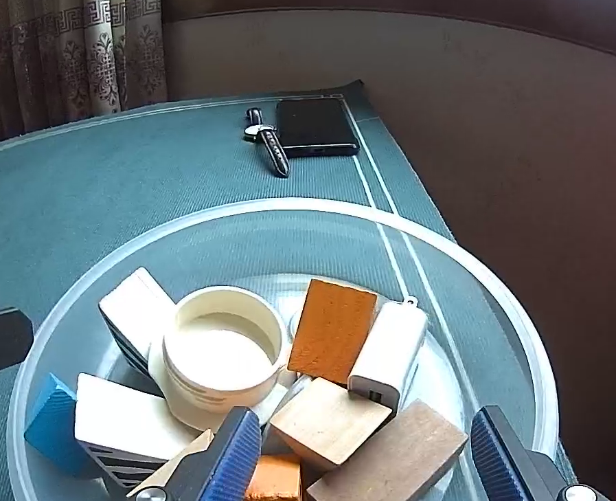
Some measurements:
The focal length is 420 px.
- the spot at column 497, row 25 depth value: 41.0 cm
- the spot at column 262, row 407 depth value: 15.6 cm
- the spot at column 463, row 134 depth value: 49.9 cm
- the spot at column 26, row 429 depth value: 12.5 cm
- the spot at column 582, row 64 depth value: 36.5 cm
